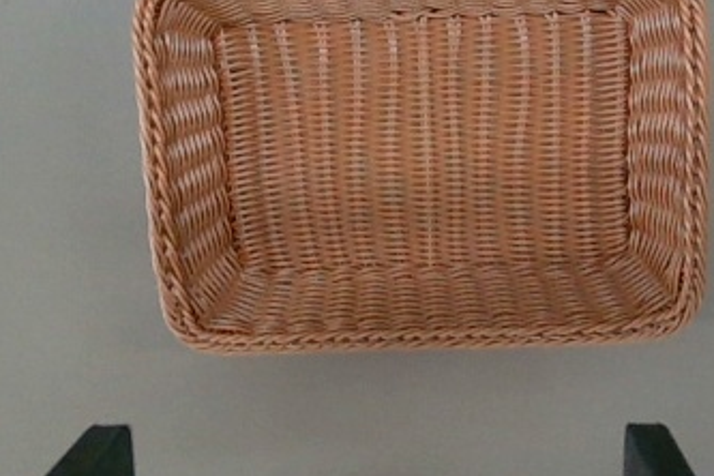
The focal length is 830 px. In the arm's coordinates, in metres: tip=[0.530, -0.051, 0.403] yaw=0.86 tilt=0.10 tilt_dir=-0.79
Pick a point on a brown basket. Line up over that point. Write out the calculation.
Brown basket: at (410, 151)
Going straight down, the gripper lands at: (422, 112)
Offset right in the picture: about -0.008 m
Offset up in the picture: about -0.026 m
Picture right, in the arm's axes = (cos(yaw), sin(yaw)) = (cos(0.86), sin(0.86)) = (0.652, 0.758)
Picture up, in the arm's axes = (-sin(yaw), cos(yaw)) = (-0.758, 0.652)
Move = offset right * picture right + offset up * picture up = -0.008 * (0.652, 0.758) + (-0.026) * (-0.758, 0.652) = (0.014, -0.023) m
Target = tip + move = (0.530, -0.051) + (0.014, -0.023) = (0.544, -0.074) m
Length of the move = sqrt(0.014^2 + (-0.023)^2) = 0.027 m
Lined up before the move (within 0.02 m)? 0.027 >= 0.02, so no
